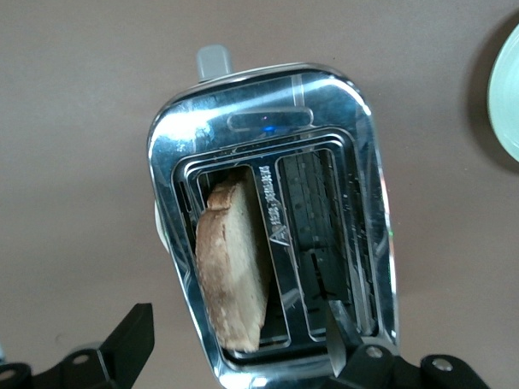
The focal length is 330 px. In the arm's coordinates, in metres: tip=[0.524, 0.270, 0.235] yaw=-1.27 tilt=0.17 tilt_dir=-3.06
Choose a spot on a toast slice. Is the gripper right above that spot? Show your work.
Toast slice: at (233, 274)
Going straight down, the gripper lands at: (247, 269)
Gap right in the picture ~ -0.007 m
Gap up in the picture ~ 0.005 m
Picture right, in the arm's axes = (cos(yaw), sin(yaw)) = (cos(-1.27), sin(-1.27)) = (0.296, -0.955)
Picture up, in the arm's axes = (-sin(yaw), cos(yaw)) = (0.955, 0.296)
Move = gap right * picture right + gap up * picture up = -0.007 * (0.296, -0.955) + 0.005 * (0.955, 0.296) = (0.003, 0.008) m
Goal = tip + move = (0.524, 0.270) + (0.003, 0.008) = (0.527, 0.278) m
Distance to move = sqrt(0.003**2 + 0.008**2) = 0.009 m
Lined up (within 0.02 m)? 0.009 < 0.02, so yes
